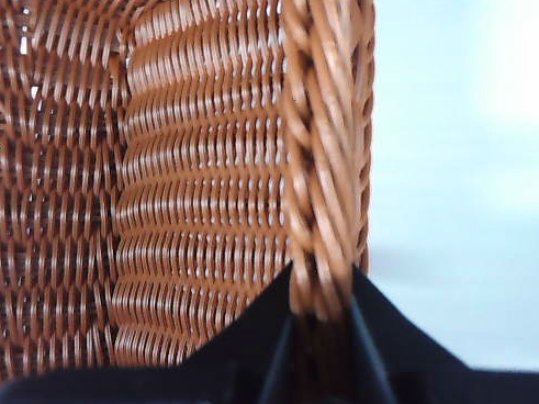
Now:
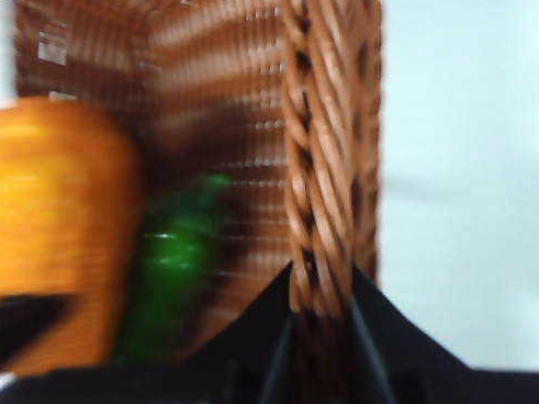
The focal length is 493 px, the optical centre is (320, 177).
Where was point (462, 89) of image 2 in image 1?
hidden
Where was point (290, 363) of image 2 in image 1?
on the gripper
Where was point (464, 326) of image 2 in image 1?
hidden
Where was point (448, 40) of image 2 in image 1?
hidden
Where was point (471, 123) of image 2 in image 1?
hidden
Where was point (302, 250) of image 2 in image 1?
moved
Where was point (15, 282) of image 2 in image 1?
out of view
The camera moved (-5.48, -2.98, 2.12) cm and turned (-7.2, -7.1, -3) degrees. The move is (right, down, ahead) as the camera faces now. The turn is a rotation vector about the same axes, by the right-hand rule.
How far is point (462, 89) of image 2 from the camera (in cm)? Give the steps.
Match in image 1: hidden, so can't triangulate
Depth ≈ 28.9 cm
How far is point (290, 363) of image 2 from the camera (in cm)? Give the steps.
Match in image 1: it moves with the camera, so can't triangulate
Depth ≈ 9.7 cm
